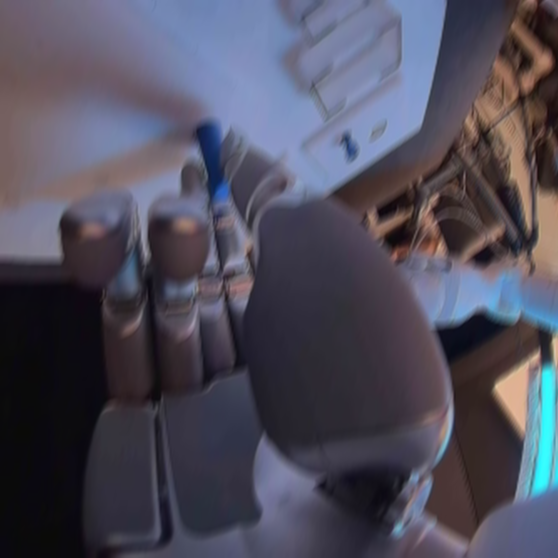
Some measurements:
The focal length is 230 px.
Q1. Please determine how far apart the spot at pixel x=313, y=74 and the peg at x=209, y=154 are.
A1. 0.072 metres.

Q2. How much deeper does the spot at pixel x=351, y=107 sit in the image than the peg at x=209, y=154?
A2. 0.056 metres.

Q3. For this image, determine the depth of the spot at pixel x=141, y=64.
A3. 0.074 metres.

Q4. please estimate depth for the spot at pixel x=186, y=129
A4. 0.124 metres.

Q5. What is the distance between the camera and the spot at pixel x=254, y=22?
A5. 0.081 metres.

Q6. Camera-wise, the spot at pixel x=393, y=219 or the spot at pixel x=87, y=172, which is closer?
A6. The spot at pixel x=87, y=172.

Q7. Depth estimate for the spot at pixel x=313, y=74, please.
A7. 0.107 metres.

